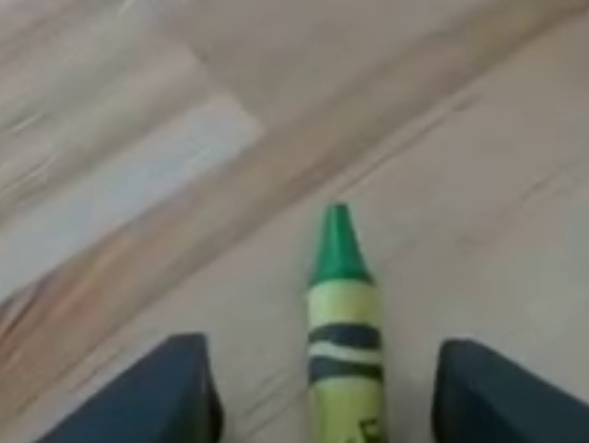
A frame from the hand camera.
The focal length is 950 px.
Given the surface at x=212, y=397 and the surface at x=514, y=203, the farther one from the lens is the surface at x=514, y=203.
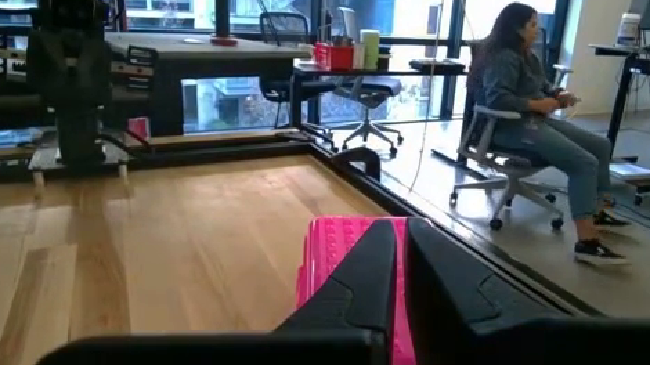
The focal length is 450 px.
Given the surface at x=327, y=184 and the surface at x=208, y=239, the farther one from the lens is the surface at x=327, y=184.
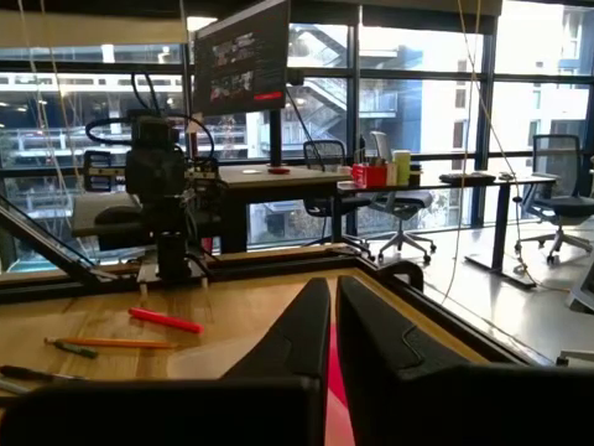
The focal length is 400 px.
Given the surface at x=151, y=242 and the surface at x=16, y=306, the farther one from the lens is the surface at x=151, y=242.
